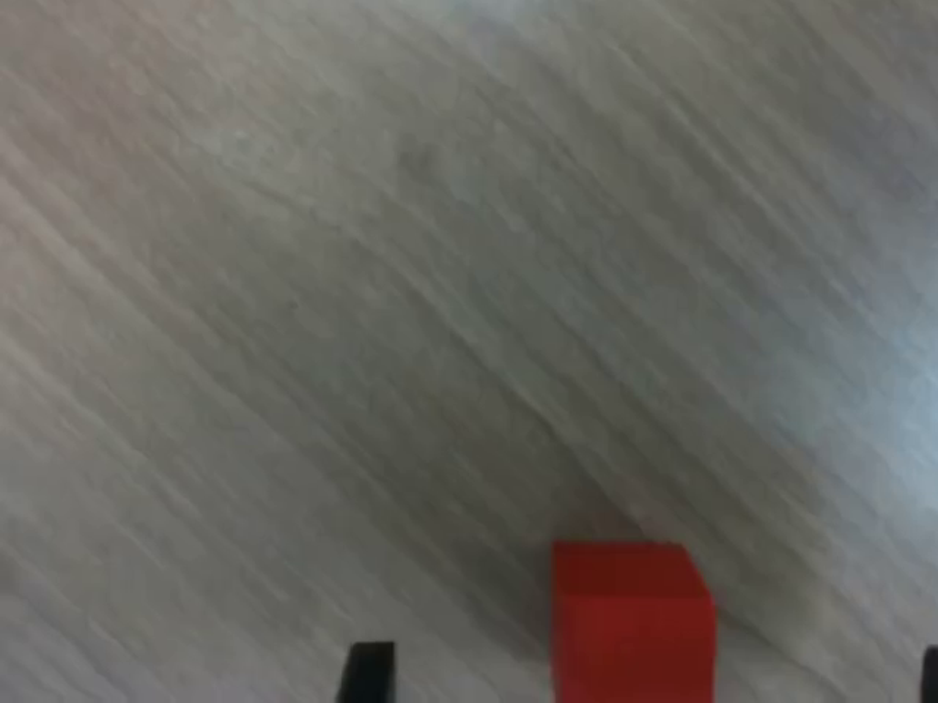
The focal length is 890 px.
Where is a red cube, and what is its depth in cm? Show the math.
Pixel: (633, 604)
Endpoints: (554, 622), (715, 622)
Apparent size = 715 - 554 = 161 px
True size ≈ 2.6 cm
Depth = focal length × true size / apparent size = 890 × 2.6 / 161 = 14.4 cm
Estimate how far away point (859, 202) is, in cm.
16.0
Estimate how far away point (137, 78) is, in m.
0.160
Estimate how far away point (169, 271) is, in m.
0.165
